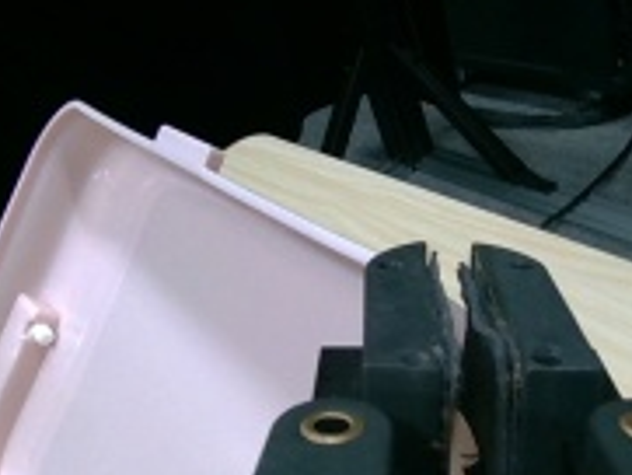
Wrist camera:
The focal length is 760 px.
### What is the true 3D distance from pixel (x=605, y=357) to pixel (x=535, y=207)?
roughly 1134 millimetres

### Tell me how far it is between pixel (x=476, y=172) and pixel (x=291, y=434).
roughly 1590 millimetres

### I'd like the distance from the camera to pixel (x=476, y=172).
roughly 1613 millimetres

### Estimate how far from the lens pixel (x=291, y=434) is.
roughly 70 millimetres

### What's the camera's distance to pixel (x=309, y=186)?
roughly 590 millimetres

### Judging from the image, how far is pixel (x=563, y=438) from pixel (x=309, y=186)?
roughly 520 millimetres

